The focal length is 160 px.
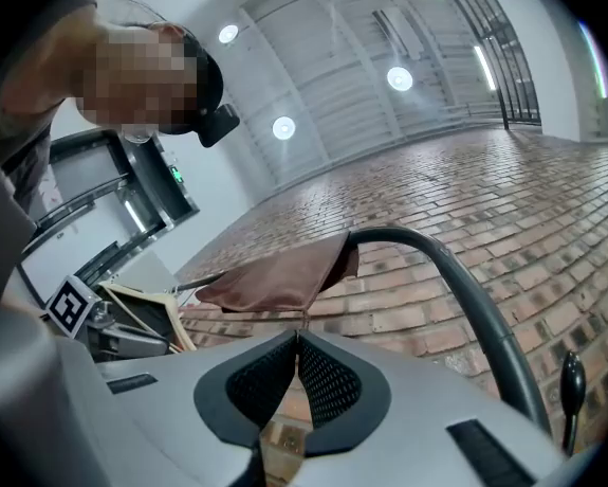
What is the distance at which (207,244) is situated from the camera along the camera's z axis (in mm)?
2409

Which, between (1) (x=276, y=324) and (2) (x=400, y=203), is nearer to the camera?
(1) (x=276, y=324)

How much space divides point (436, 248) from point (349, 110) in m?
4.714

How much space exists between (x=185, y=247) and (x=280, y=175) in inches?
130.05

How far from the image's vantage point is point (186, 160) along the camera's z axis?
93.20 inches

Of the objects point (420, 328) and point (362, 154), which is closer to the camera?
point (420, 328)

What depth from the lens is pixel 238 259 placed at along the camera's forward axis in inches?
41.60

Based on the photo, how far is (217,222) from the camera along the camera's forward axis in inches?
109.86

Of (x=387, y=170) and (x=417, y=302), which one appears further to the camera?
(x=387, y=170)

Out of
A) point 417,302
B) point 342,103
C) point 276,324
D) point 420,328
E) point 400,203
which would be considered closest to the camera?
point 420,328

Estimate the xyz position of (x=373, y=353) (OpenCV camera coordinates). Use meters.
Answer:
(0.039, 0.060, 0.074)

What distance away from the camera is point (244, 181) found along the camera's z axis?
380.5 centimetres

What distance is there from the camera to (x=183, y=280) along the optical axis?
1.329 m

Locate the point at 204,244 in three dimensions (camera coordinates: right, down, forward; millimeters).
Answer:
(-1678, 1, 2427)

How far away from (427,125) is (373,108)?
1458 mm

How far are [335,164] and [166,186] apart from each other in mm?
3675

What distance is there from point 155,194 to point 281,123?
2.930 m

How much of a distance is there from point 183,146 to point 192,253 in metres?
2.084

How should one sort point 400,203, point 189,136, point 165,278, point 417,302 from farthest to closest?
point 189,136
point 165,278
point 400,203
point 417,302

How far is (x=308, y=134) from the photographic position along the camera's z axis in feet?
12.334

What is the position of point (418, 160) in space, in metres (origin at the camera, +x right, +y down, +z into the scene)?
(1.133, -0.829, 1.295)

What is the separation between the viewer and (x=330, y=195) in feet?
4.712

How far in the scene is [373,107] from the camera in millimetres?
3133
